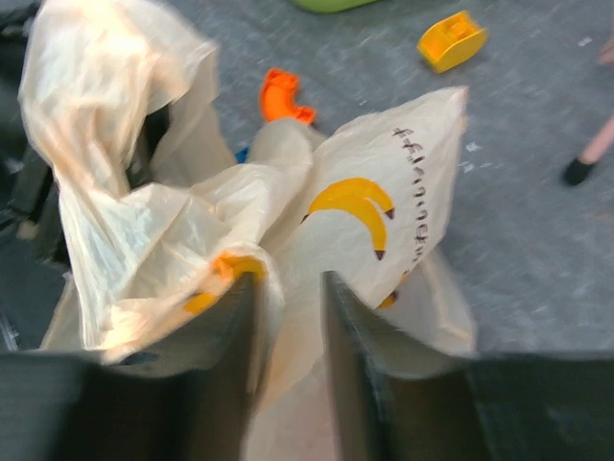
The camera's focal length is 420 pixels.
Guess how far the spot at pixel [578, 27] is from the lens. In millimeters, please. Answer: About 478 mm.
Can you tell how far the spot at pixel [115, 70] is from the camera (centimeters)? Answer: 15.2 cm.
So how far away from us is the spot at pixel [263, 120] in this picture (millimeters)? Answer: 421 mm, roughly.
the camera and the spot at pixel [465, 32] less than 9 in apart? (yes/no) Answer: no
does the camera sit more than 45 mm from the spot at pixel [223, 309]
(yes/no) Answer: yes
